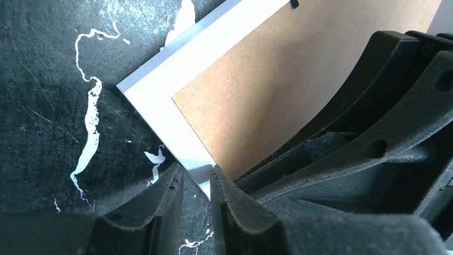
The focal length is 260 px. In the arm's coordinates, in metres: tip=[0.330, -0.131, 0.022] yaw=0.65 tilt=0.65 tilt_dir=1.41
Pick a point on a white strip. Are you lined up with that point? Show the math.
White strip: at (92, 119)
Where the gripper would land, going straight down: (194, 167)
Error right in the picture ~ -0.049 m
Error up in the picture ~ 0.036 m
Picture right, in the arm's axes = (cos(yaw), sin(yaw)) = (cos(0.65), sin(0.65)) = (0.796, 0.605)
Picture up, in the arm's axes = (-sin(yaw), cos(yaw)) = (-0.605, 0.796)
Move = error right * picture right + error up * picture up = -0.049 * (0.796, 0.605) + 0.036 * (-0.605, 0.796) = (-0.061, -0.001) m
New position = tip + move = (0.330, -0.131) + (-0.061, -0.001) = (0.269, -0.132) m
Length of the move = sqrt((-0.061)**2 + (-0.001)**2) = 0.061 m
Lined up (within 0.02 m)? 0.061 >= 0.02, so no
